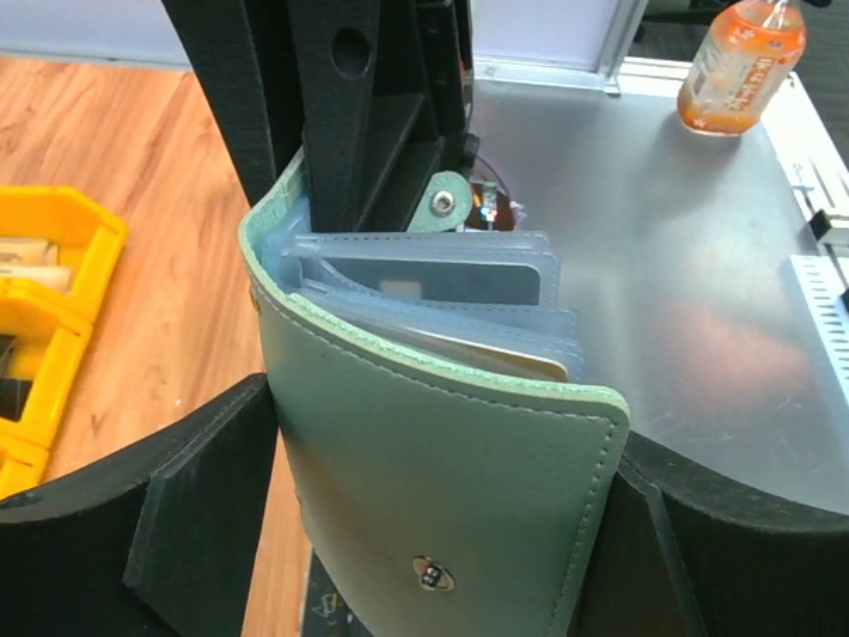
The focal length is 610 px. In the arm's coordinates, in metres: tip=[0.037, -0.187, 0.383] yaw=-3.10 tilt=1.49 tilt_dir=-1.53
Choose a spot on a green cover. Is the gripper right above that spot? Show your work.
Green cover: pixel (453, 460)
Spot straight below the gripper: (397, 381)
Offset right in the picture: about 0.009 m
Offset up in the picture: about -0.034 m
Picture right, in the arm's axes = (cos(yaw), sin(yaw)) = (cos(-3.10), sin(-3.10)) = (-0.999, -0.042)
Picture up, in the arm's axes = (-sin(yaw), cos(yaw)) = (0.042, -0.999)
Move = offset right * picture right + offset up * picture up = 0.009 * (-0.999, -0.042) + (-0.034) * (0.042, -0.999) = (-0.010, 0.034) m
Target = tip + move = (0.037, -0.187) + (-0.010, 0.034) = (0.027, -0.153) m
Distance to move = sqrt((-0.010)^2 + 0.034^2) = 0.035 m
Lined up (within 0.02 m)? 0.035 >= 0.02, so no
